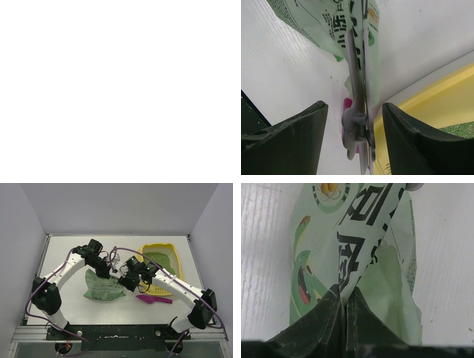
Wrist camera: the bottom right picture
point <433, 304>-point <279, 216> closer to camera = Point <279, 216>
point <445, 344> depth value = 350mm
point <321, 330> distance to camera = 84mm
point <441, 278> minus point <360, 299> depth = 218mm
